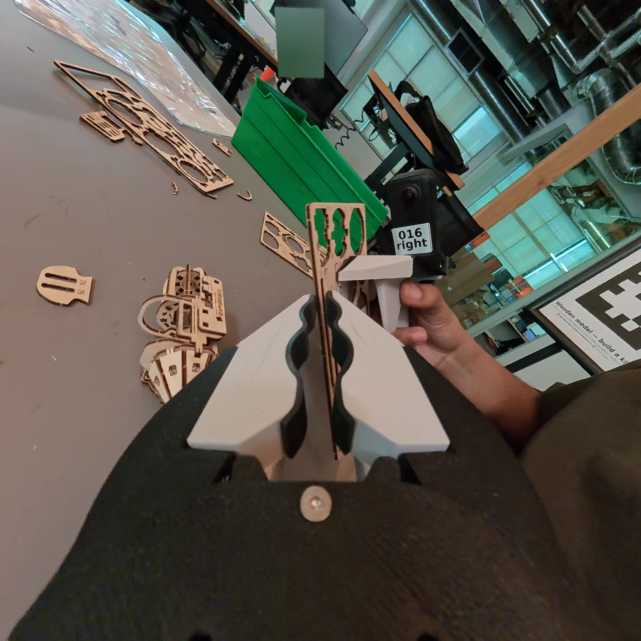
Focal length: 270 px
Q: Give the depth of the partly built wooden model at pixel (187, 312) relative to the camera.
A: roughly 152mm
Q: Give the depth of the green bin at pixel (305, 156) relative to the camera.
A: roughly 424mm
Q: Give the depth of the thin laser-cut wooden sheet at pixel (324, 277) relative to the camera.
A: roughly 151mm
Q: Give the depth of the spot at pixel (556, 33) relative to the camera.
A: roughly 2924mm
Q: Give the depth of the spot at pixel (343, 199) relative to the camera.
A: roughly 434mm
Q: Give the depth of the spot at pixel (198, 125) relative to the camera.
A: roughly 408mm
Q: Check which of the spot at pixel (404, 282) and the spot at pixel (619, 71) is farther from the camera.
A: the spot at pixel (619, 71)
